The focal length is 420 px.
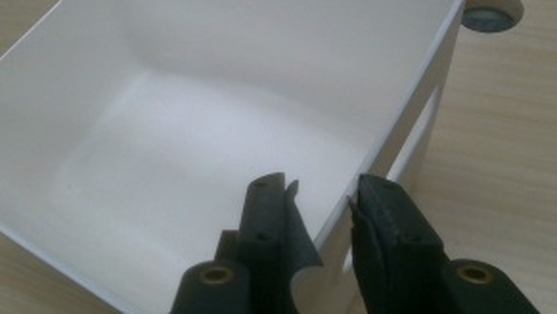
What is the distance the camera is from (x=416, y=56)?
0.751 ft

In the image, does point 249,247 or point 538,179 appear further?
point 538,179

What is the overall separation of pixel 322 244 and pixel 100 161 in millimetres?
254

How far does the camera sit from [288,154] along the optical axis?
0.922 ft

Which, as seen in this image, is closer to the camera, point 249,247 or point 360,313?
point 249,247

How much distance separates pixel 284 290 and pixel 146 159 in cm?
24.2

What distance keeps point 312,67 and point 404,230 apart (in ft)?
0.708

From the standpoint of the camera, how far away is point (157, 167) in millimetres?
294

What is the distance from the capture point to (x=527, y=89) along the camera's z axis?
0.920 ft

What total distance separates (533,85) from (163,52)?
10.52 inches

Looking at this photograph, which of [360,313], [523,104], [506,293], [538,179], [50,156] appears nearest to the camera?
[506,293]

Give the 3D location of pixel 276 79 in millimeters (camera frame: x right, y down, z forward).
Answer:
(-1, -54, 298)

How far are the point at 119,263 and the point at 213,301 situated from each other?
0.714 ft

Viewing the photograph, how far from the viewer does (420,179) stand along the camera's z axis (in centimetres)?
26.3

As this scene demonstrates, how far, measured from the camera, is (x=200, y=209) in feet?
0.897

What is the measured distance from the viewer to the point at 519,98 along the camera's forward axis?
278mm

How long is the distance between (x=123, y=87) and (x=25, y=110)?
0.070 metres

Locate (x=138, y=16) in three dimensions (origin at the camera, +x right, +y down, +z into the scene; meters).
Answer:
(-0.104, -0.104, 0.316)

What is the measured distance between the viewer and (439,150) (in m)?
0.271

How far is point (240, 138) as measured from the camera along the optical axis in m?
0.294

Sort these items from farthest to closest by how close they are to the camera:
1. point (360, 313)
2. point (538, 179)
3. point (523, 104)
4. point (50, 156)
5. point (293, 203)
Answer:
point (50, 156) > point (523, 104) > point (538, 179) > point (360, 313) > point (293, 203)

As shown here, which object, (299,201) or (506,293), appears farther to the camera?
(299,201)

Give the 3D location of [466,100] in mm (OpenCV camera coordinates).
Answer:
(128, -38, 286)
